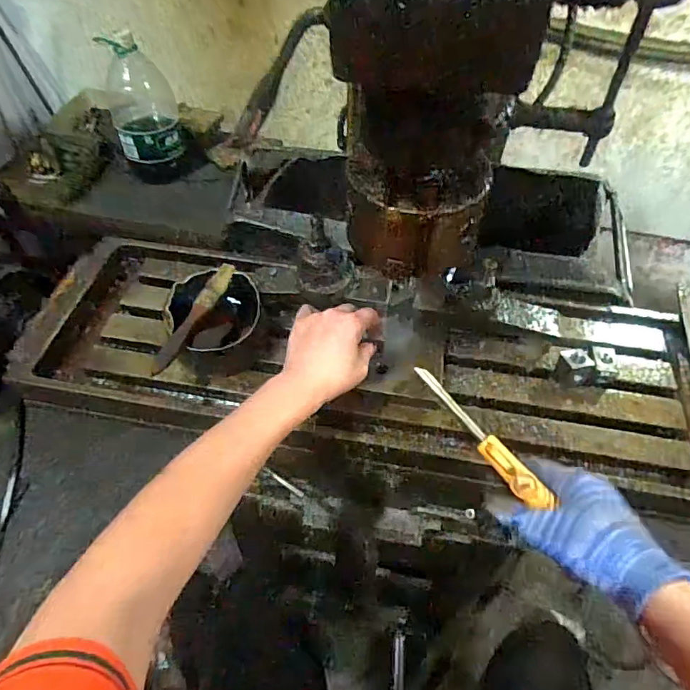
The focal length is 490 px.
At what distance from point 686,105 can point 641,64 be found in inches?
7.40

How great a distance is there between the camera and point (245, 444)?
35.7 centimetres

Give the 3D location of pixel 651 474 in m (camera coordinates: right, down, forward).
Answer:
(0.298, 0.127, 0.478)

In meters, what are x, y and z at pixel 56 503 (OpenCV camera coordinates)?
(-0.841, 0.463, 1.438)

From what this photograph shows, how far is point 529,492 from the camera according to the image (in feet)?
1.181

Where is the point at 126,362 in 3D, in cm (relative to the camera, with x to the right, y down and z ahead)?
(-27.9, 2.2, 62.9)

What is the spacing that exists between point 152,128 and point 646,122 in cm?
139.8

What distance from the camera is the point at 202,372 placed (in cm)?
53.1

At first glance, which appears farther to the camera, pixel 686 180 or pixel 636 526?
pixel 686 180

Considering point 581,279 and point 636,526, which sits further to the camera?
point 581,279

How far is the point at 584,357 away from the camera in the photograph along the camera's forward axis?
0.521 m

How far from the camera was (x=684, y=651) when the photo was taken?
30.6 centimetres

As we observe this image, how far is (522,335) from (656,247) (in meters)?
1.511

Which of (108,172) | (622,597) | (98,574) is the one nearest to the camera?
(98,574)

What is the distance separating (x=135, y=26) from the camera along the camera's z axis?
1.499 m

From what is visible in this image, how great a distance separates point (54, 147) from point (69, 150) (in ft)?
0.151

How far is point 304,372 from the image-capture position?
41.7 cm

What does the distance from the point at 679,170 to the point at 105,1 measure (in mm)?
1796

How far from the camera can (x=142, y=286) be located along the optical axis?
643mm

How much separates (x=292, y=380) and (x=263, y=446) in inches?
2.45

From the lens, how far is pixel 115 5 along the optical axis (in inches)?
57.85

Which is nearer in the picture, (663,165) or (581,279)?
(581,279)

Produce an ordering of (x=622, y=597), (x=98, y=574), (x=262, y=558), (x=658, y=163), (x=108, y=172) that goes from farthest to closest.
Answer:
(x=108, y=172) > (x=658, y=163) > (x=262, y=558) > (x=622, y=597) > (x=98, y=574)
